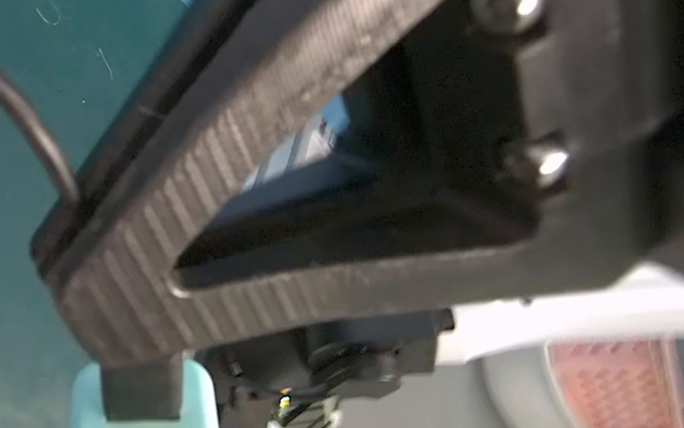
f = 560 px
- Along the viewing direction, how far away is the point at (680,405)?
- around 71.5 centimetres
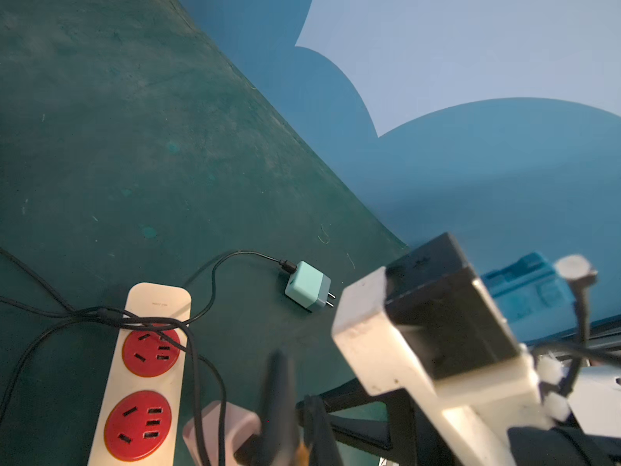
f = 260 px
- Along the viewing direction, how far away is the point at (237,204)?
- around 31.5 centimetres
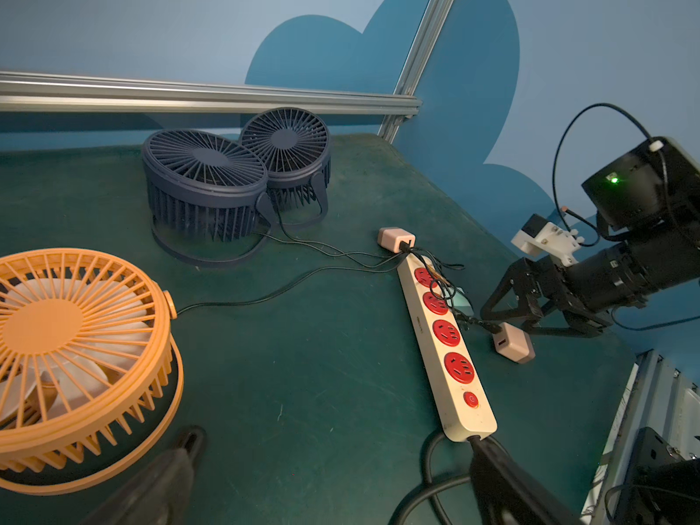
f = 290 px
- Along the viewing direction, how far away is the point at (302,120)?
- around 40.9 centimetres
